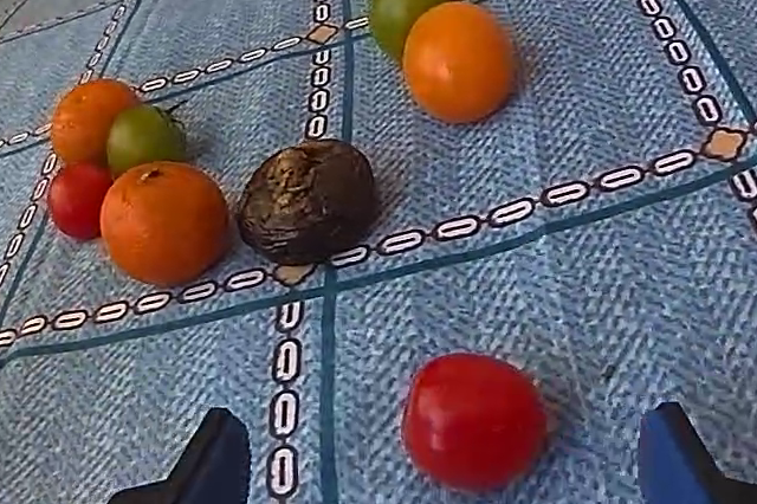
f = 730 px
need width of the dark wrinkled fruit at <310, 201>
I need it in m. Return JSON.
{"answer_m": 0.041}
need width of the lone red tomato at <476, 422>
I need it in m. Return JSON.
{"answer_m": 0.030}
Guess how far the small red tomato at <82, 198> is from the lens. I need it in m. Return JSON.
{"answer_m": 0.230}
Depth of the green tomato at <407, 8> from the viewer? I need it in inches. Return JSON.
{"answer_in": 9.7}
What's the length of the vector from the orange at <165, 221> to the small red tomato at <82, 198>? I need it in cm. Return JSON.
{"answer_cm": 5.8}
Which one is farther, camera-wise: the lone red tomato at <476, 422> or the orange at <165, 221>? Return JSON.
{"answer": "orange"}
